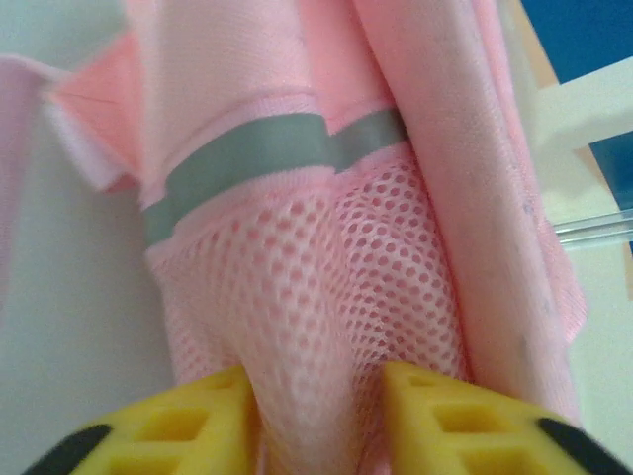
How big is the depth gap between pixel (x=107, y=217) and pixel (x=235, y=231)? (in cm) 8.5 cm
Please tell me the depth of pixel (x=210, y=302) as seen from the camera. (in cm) 7.6 cm
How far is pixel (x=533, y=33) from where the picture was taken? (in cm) 29.1 cm
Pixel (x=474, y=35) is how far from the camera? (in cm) 8.1 cm
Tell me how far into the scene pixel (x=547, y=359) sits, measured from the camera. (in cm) 7.8 cm
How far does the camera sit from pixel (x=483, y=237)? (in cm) 8.1 cm
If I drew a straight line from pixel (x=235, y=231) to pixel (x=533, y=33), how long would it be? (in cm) 32.2 cm
